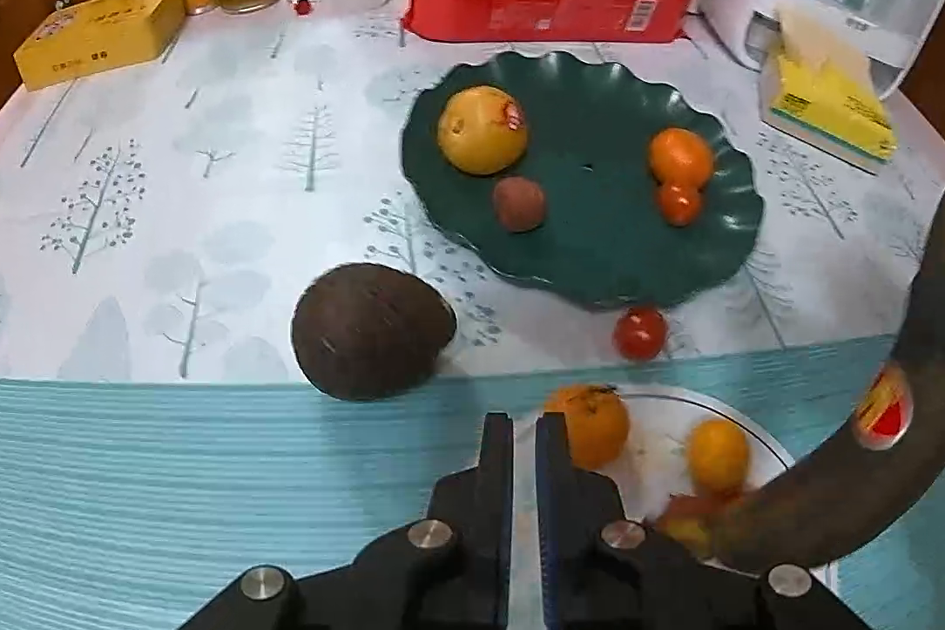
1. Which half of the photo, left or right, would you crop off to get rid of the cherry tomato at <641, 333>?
Right
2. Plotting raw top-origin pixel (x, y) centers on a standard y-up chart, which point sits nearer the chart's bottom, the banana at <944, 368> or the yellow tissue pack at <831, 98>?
The yellow tissue pack
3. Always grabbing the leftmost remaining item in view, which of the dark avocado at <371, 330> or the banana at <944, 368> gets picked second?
The banana
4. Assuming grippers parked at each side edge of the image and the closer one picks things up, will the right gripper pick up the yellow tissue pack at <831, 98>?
Yes
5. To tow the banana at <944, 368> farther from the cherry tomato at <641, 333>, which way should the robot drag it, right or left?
Right
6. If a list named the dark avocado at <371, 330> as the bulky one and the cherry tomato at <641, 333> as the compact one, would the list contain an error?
No
